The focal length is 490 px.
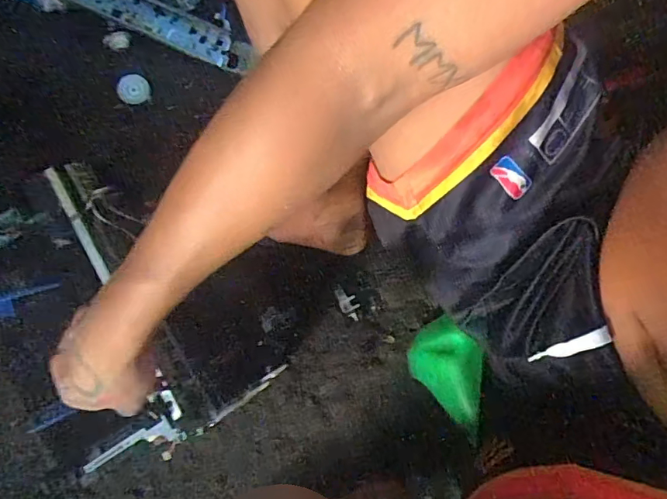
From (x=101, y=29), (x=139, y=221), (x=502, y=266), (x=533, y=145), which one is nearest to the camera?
(x=533, y=145)

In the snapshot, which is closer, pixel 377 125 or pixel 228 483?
pixel 377 125

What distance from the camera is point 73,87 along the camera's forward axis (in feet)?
2.483

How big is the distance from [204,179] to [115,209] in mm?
381

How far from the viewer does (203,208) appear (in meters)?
0.264

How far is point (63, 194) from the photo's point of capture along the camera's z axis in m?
0.581

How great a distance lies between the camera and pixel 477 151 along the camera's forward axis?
1.087 feet

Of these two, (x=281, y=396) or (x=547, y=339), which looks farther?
(x=281, y=396)

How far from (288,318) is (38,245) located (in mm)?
328

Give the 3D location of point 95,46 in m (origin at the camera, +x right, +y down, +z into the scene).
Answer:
(-0.366, -0.313, 0.754)

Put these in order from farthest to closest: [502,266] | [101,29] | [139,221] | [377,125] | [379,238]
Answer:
[101,29] > [379,238] > [139,221] > [502,266] > [377,125]

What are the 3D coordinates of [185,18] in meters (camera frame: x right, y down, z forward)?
(-0.233, -0.364, 0.773)

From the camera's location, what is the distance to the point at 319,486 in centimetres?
62.4

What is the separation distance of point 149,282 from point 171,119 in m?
0.582

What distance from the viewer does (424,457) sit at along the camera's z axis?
61.0 cm

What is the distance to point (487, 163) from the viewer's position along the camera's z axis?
336mm

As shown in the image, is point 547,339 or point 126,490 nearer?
point 547,339

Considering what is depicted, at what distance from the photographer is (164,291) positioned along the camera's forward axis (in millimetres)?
299

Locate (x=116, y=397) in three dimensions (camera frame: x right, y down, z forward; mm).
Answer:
(-159, 108, 360)

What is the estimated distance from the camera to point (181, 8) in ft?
2.540

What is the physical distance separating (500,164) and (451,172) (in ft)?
0.108

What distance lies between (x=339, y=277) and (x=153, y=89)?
426 millimetres

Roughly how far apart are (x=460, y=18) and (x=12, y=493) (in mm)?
750
